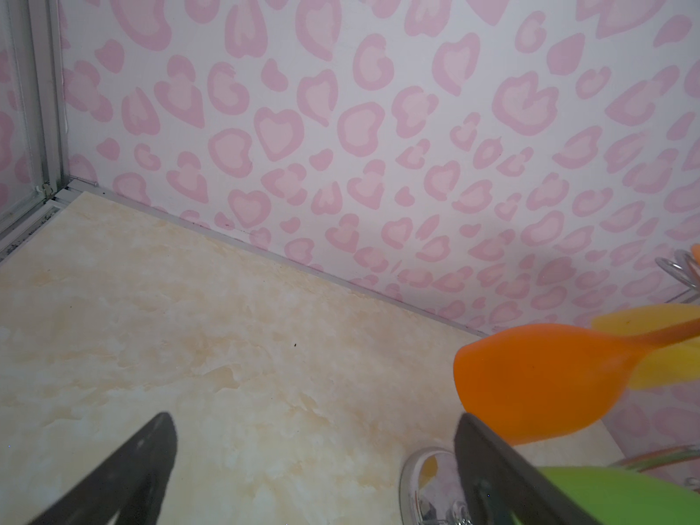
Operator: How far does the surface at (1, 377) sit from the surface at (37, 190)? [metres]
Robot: 0.299 m
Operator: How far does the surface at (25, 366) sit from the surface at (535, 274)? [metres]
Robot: 0.805 m
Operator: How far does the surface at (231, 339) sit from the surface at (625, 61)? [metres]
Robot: 0.621 m
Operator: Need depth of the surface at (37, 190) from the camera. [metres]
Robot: 0.384 m
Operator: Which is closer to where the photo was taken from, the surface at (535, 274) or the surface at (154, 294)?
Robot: The surface at (154, 294)
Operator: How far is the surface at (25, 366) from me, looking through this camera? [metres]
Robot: 0.240 m
